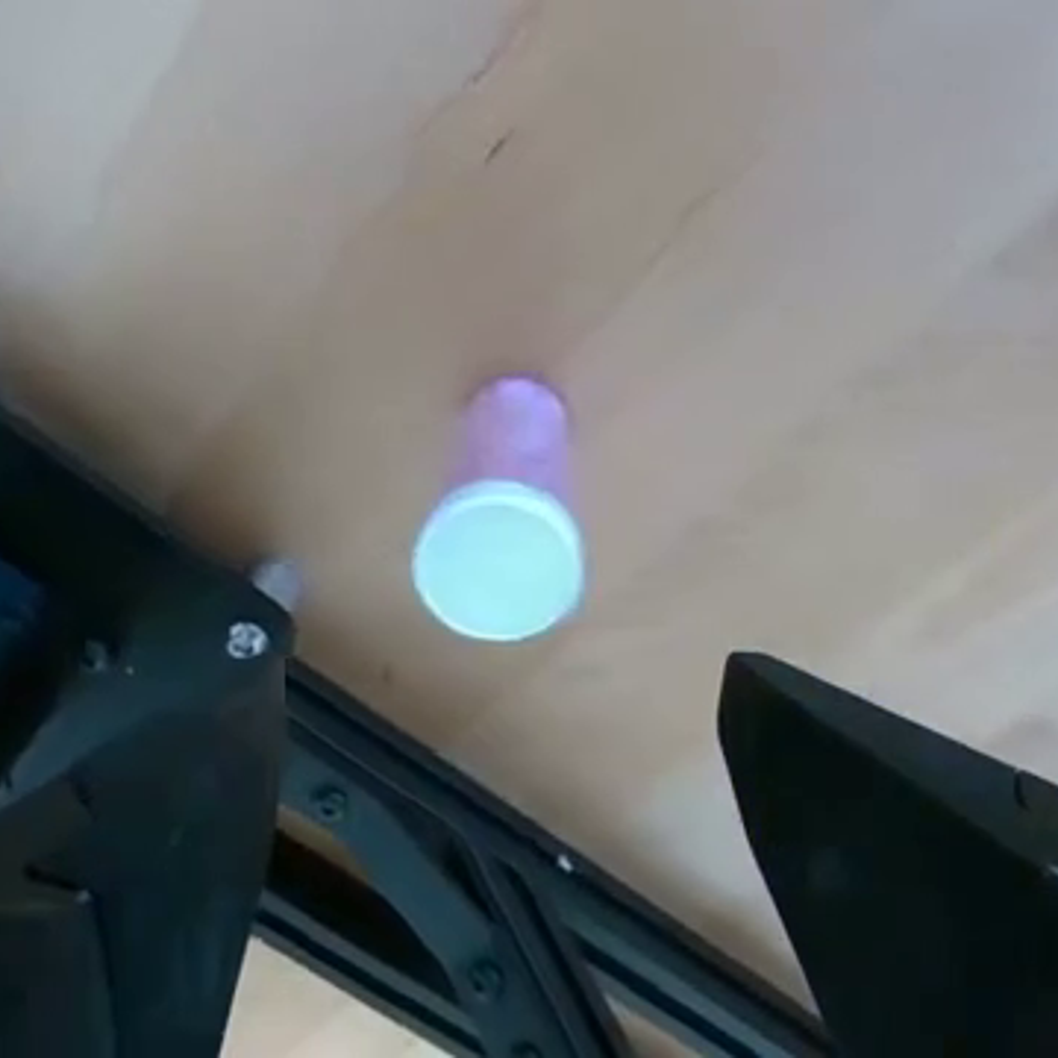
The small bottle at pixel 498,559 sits 0.15 metres from the camera.
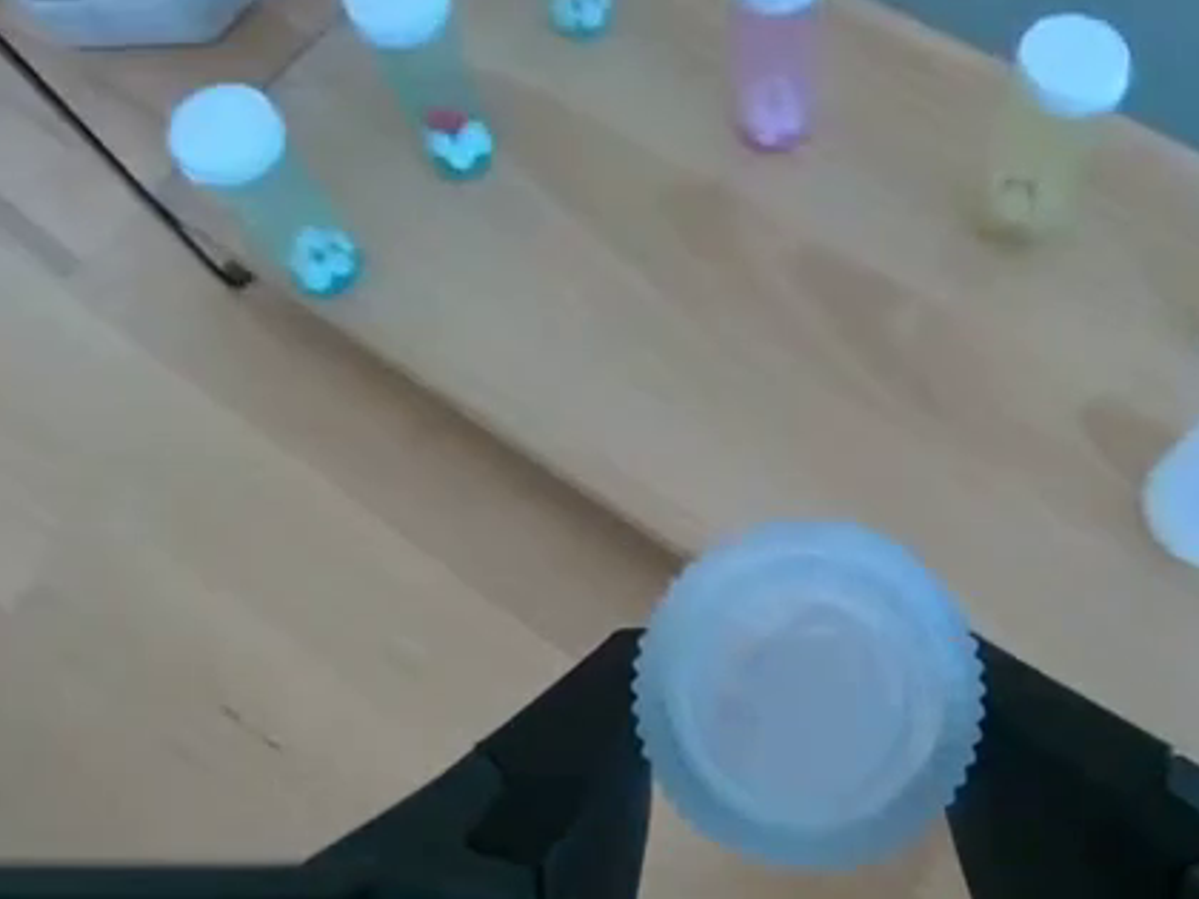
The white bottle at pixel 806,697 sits 0.08 metres from the camera.
